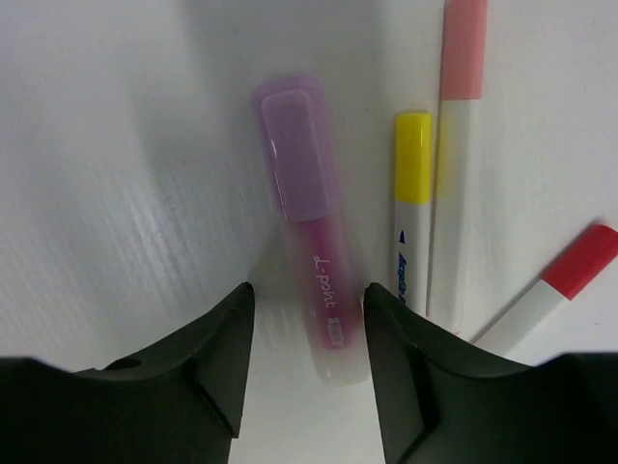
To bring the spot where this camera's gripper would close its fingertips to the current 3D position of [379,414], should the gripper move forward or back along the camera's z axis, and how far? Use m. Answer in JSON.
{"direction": "back", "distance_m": 0.031}

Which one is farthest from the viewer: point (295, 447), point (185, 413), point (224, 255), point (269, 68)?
point (295, 447)

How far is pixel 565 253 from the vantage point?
0.149 meters

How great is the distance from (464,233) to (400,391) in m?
0.075

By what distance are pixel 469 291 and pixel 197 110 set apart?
0.124 m

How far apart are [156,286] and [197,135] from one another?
0.061 m

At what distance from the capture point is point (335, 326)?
5.82 inches

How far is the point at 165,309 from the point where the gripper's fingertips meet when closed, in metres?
0.058

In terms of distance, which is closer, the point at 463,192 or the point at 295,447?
the point at 463,192

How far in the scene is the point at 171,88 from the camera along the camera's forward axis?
0.126 meters

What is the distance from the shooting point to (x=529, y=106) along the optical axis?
0.429 feet

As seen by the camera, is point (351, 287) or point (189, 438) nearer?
point (189, 438)

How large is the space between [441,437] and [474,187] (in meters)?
0.099

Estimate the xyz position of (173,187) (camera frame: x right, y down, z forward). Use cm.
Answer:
(-5.1, -1.8, 13.6)

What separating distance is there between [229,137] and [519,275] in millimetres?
124

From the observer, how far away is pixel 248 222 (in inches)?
5.56

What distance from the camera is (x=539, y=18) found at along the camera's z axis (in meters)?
0.122

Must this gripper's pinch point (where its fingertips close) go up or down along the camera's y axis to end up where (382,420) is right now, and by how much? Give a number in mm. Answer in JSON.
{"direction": "down", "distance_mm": 34}

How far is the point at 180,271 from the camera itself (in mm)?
147

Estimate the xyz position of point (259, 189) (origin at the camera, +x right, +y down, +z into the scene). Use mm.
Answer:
(-21, -17, 138)

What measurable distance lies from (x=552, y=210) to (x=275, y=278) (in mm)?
109

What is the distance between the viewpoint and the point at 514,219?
0.472 feet

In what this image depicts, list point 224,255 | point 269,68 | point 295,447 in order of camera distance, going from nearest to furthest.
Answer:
point 269,68 < point 224,255 < point 295,447

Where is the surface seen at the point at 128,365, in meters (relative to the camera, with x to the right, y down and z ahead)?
(-0.036, 0.025, 0.072)

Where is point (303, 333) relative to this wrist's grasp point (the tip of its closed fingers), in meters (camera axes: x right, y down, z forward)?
(-0.002, 0.018, 0.008)

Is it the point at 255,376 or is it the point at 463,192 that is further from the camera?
the point at 255,376

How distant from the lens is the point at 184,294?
0.150 m
